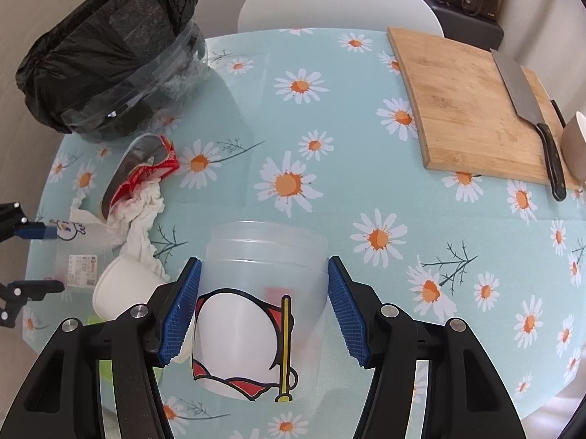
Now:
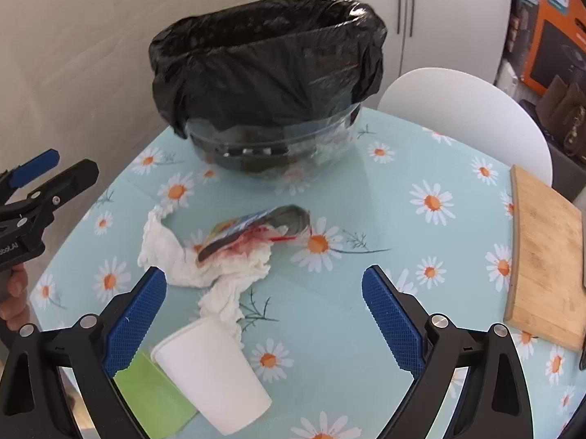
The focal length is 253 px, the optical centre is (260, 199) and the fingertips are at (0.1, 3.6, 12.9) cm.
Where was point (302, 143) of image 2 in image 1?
[147, 87]
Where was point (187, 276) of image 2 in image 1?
[109, 239]
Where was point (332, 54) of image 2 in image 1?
[133, 9]
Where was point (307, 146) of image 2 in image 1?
[154, 88]
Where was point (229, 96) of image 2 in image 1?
[71, 81]
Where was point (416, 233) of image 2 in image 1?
[289, 117]
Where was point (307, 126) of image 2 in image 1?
[141, 72]
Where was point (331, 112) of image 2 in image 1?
[157, 52]
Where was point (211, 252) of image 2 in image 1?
[109, 207]
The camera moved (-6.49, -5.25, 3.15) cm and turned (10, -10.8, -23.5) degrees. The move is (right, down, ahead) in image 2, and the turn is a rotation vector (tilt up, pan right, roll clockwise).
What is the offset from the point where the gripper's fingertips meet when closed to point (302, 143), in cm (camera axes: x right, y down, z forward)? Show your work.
In image 1: (147, 87)
Lens distortion: too large to triangulate
Depth: about 22.9 cm
Right of the camera: about 3.9 cm
Down from the camera: about -5.2 cm
Offset = (right, down, depth) - fingertips = (3.9, -5.2, 22.9) - (0.1, 3.6, 12.9) = (3.8, -8.8, 10.0) cm
Between the fingers? no
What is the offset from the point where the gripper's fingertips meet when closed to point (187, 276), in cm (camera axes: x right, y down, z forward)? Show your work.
In image 1: (109, 239)
Lens distortion: too large to triangulate
Depth: about 24.4 cm
Right of the camera: about -7.6 cm
Down from the camera: about 8.0 cm
Offset = (right, down, depth) - fingertips = (-7.6, 8.0, 24.4) - (0.1, 3.6, 12.9) = (-7.7, 4.4, 11.5) cm
Between the fingers? no
